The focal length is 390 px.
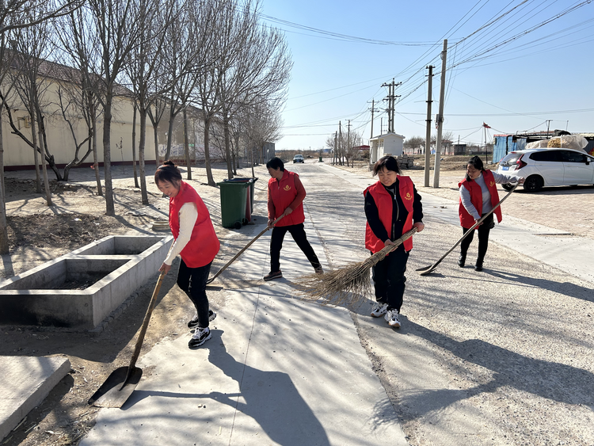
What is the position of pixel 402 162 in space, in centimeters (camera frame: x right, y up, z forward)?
(1072, 610, 3953)

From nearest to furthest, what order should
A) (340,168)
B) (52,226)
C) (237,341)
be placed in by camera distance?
(237,341) < (52,226) < (340,168)

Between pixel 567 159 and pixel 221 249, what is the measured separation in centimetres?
1510

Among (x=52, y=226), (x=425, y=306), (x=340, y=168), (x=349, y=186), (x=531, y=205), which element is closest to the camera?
(x=425, y=306)

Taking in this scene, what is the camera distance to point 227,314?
13.6 ft

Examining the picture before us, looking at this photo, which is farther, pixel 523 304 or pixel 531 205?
pixel 531 205

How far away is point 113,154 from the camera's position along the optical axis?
3006 centimetres

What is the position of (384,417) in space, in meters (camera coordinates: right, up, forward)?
(0.56, -1.23, 2.47)

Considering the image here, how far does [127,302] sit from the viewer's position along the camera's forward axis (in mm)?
4391

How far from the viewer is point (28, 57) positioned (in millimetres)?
9773

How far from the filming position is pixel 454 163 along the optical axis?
42.0 metres

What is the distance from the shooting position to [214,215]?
1120 centimetres

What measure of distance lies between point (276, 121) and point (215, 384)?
43.2 m

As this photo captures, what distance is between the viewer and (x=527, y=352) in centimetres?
328

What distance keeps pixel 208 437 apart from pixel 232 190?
6946 mm

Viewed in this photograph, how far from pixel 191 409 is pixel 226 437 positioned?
0.39 metres

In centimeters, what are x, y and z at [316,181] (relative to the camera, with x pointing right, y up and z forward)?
(128, 276, 2567)

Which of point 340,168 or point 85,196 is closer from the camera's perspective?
point 85,196

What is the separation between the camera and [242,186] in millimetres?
8945

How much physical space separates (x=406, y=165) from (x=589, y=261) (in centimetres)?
3520

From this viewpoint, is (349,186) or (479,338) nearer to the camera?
(479,338)

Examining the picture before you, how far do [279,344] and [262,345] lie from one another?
155mm

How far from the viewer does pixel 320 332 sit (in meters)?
3.68
